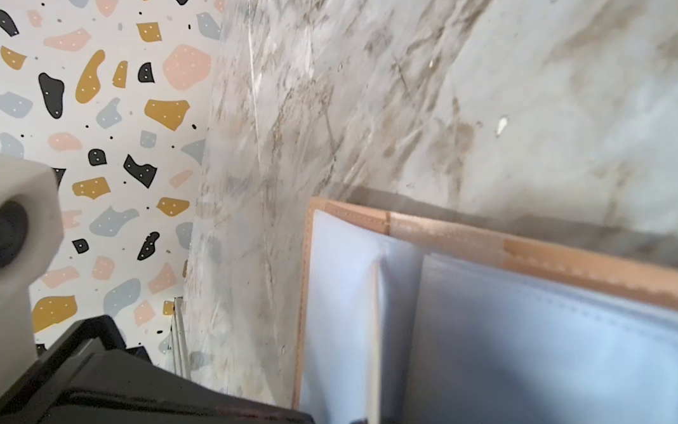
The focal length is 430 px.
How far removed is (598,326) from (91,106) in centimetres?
63.4

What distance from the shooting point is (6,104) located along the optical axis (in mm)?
539

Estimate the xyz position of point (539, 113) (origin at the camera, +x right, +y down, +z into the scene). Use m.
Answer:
(0.041, -0.019, 0.084)

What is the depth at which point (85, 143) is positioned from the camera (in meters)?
0.576

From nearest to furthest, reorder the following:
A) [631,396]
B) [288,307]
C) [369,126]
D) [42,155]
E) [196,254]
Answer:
[631,396] → [369,126] → [288,307] → [196,254] → [42,155]

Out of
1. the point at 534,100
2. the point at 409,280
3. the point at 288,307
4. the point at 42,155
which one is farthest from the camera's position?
the point at 42,155

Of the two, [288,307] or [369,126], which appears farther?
[288,307]

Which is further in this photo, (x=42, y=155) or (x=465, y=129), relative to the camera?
(x=42, y=155)

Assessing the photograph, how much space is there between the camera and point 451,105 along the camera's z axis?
0.363ft

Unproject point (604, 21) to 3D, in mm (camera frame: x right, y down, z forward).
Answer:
(48, -32, 73)

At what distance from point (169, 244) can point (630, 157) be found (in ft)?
2.113

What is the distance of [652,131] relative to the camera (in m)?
0.064

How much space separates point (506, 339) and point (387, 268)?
4.1 cm

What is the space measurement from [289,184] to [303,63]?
2.36 inches

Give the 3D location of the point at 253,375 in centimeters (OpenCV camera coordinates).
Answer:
(-4.8, 8.7, 25.1)

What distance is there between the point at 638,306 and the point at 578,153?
2.9 cm

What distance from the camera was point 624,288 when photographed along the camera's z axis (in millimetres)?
61

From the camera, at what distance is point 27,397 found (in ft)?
0.494

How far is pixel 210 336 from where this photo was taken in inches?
15.14

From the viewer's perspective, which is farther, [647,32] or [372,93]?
[372,93]

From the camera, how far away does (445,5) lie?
4.60 inches

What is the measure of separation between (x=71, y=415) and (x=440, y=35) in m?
0.149

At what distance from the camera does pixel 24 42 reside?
53.2cm
